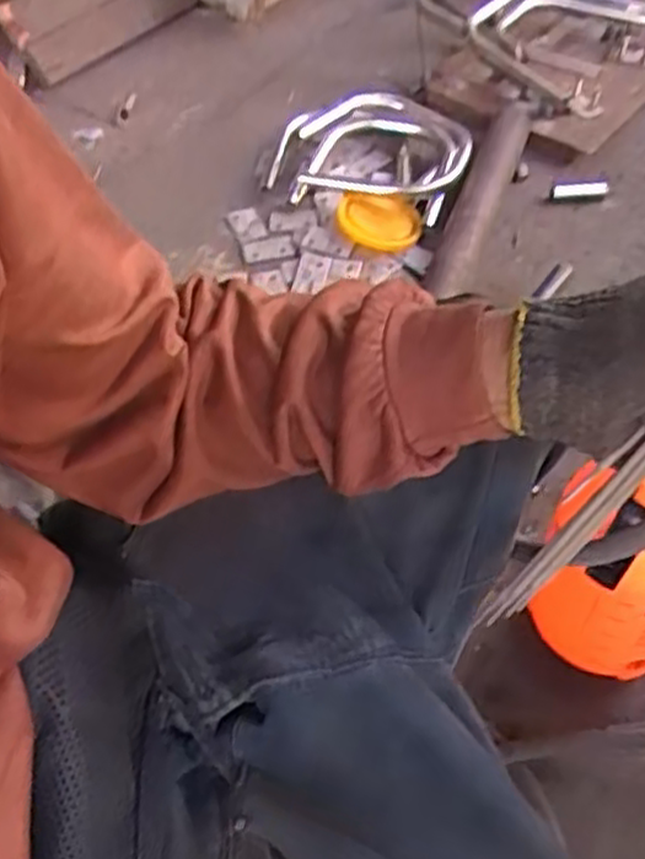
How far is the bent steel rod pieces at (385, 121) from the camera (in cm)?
117.8
